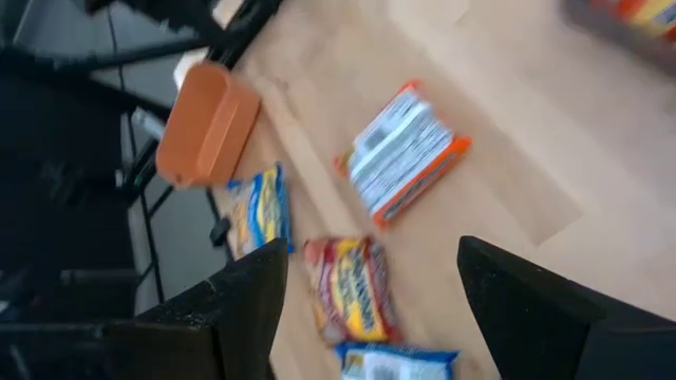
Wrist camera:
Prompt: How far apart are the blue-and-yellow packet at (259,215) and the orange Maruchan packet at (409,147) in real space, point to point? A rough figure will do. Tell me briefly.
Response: Around 0.25 meters.

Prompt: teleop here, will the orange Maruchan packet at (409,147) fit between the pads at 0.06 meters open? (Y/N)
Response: N

